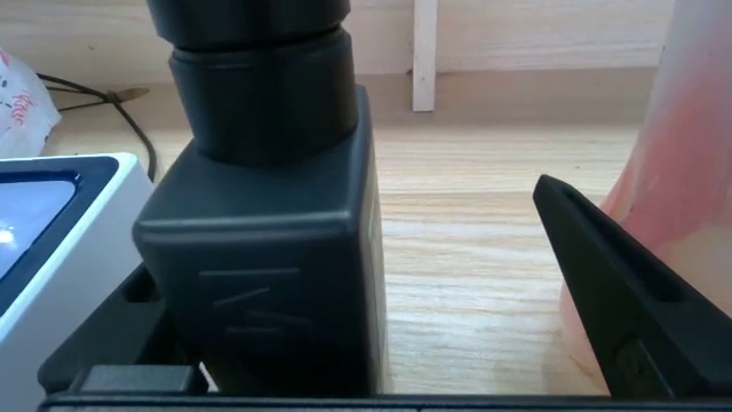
In terms of distance from the camera, by what margin does the point at (479, 150) exceed the black bottle at pixel (269, 218)? A rough figure will do.
The camera's distance to the point at (479, 150) is greater than its distance to the black bottle at pixel (269, 218) by 20 cm.
At what distance from the camera does the point at (410, 260) appear? A rough figure will do.
The point at (410, 260) appears at a camera distance of 18 cm.
From where this photo was taken, how far away is the point at (445, 235)? A rough figure will do.
From the lens, the point at (445, 235) is about 19 cm away.
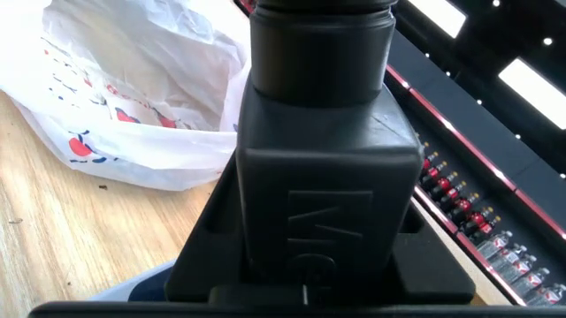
In terms of distance from the camera, by what margin does the bag at pixel (124, 97) exceed the point at (182, 149)? A rough figure will do.
The camera's distance to the bag at pixel (124, 97) is greater than its distance to the point at (182, 149) by 11 cm.
At what distance from the camera does the black bottle at pixel (319, 177) appear? A rough figure will do.
The black bottle at pixel (319, 177) appears at a camera distance of 6 cm.
From where this photo was taken, how far away is the point at (519, 253)? A rough figure will do.
From the lens, the point at (519, 253) is about 158 cm away.
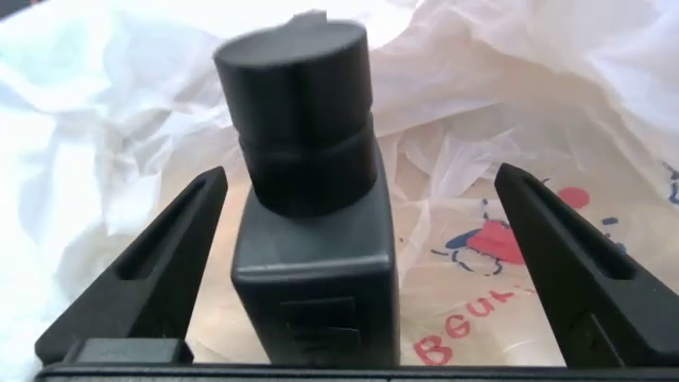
In terms of distance from the camera, by what margin does the bag at pixel (552, 96) exceed the bottle at pixel (308, 212)? A rough figure will do.
The camera's distance to the bag at pixel (552, 96) is greater than its distance to the bottle at pixel (308, 212) by 9 cm.
At what distance from the camera does the point at (98, 148) appear? A rough figure will do.
The point at (98, 148) appears at a camera distance of 11 cm.
From where this photo was taken, how far away is the point at (590, 66)? A rough figure will do.
From the lens, the point at (590, 66) is about 13 cm away.
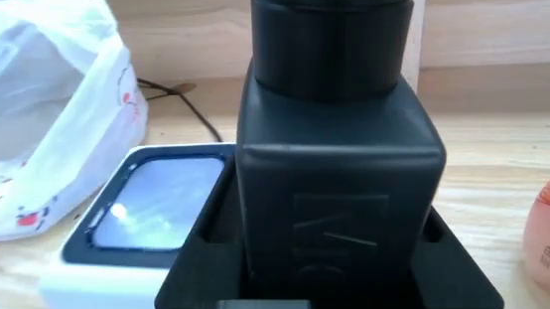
In terms of distance from the camera, by what margin does the point at (532, 120) exceed the dark square bottle at pixel (333, 169)? A rough figure will do.
The camera's distance to the point at (532, 120) is greater than its distance to the dark square bottle at pixel (333, 169) by 24 cm.
At what distance from the camera does the point at (62, 61) appear? A rough figure will do.
The point at (62, 61) appears at a camera distance of 44 cm.
From where this photo was taken, how far away is the point at (453, 54)? A rough figure will do.
From the lens, the point at (453, 54) is about 41 cm away.
